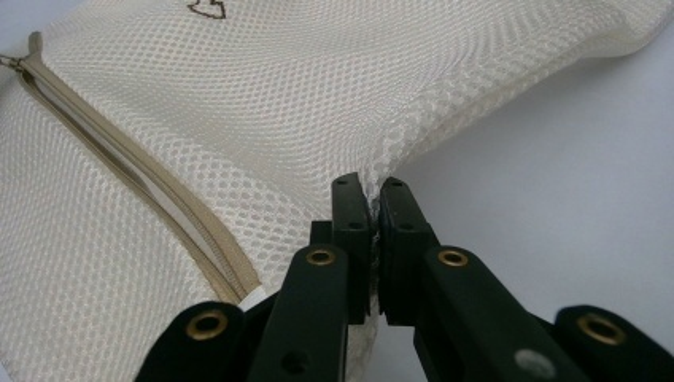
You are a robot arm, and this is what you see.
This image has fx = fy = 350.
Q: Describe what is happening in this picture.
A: A black robot gripper is closed on the edge of a white mesh fabric item, which looks like a laundry bag. The item has a beige zipper and part of a dark stitched outline near the top. It is lying on a plain, pale surface.
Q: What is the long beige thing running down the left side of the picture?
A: It is a zipper.
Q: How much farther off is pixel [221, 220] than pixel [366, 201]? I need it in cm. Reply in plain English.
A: It's 3.4 cm deeper.
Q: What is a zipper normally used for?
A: Opening and closing things like bags or clothes.
